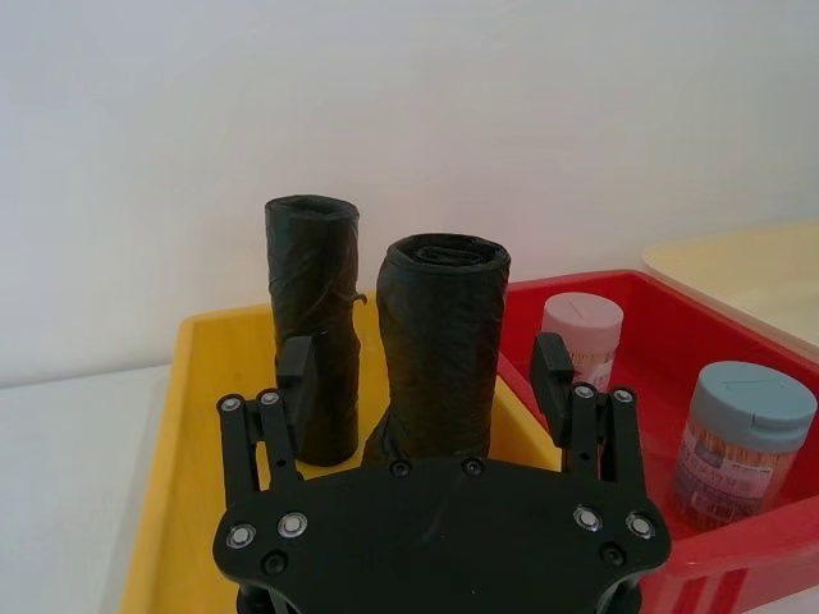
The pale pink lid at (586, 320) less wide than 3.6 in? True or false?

True.

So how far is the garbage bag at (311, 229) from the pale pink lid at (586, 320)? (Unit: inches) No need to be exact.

Around 8 in.

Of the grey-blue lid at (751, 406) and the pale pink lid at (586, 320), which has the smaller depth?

Should be the grey-blue lid.

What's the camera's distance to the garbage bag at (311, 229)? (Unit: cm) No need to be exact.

Approximately 26 cm.

